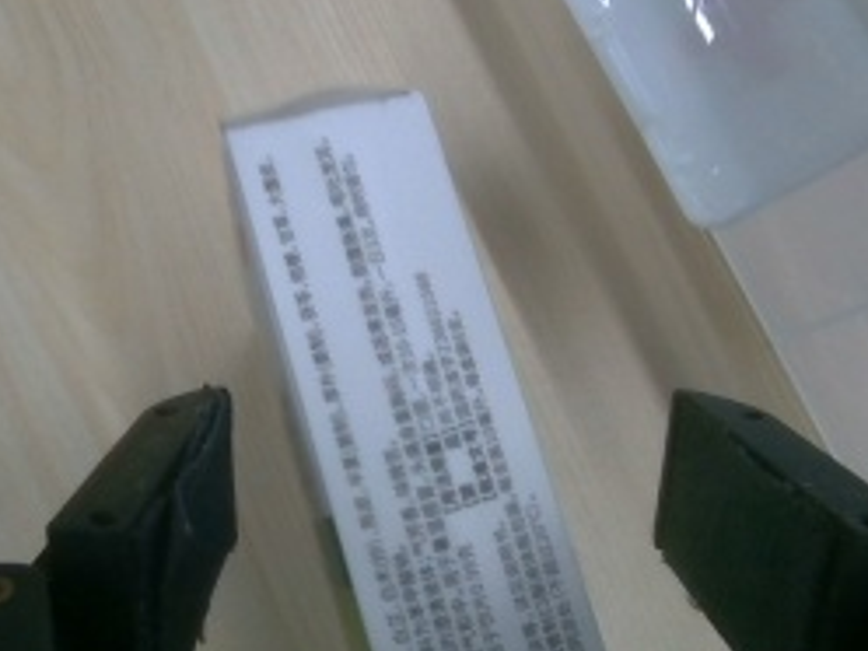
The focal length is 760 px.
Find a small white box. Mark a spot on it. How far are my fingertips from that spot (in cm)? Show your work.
Where the fingertips would meet: at (437, 432), depth ≈ 11.2 cm
Small white box: at (432, 442), depth ≈ 9.2 cm
Forward = object depth - fingertip depth = 9.2 - 11.2 = -2.0 cm
Right of the fingertips ≈ -0.2 cm
Down from the fingertips ≈ 0.0 cm
Straight-line distance = sqrt(forward^2 + right^2 + down^2) = sqrt((-2.0)^2 + (-0.2)^2 + 0.0^2) = 2.0 cm
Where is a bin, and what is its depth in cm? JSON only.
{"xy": [792, 92], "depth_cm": 13.4}
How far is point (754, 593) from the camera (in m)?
0.081
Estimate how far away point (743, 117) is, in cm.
14.0
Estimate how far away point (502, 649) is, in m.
0.089
